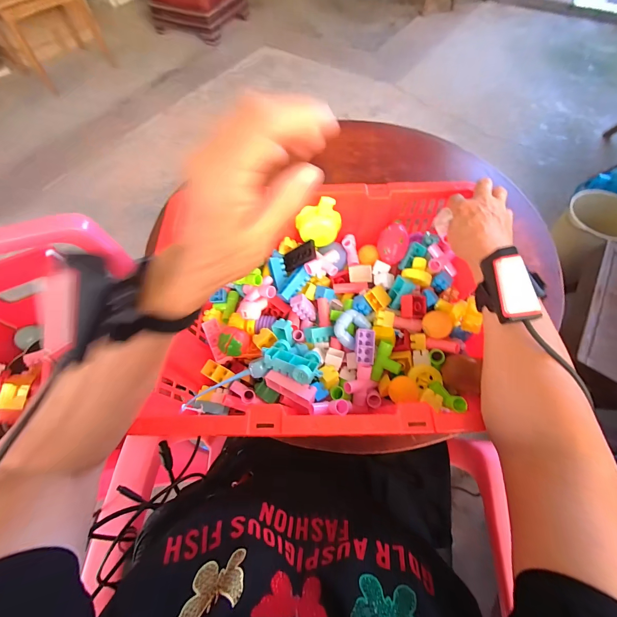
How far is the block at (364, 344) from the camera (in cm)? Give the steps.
Edge pixels: (366, 328), (364, 364)
True size ≈ 5.1 cm
Apparent size = √((366 − 364)² + (364 − 328)²) = 36 px
Focal length ≈ 300 px
Distance = focal length × true size ÷ apparent size = 300 × 5.1 ÷ 36 = 42.5 cm
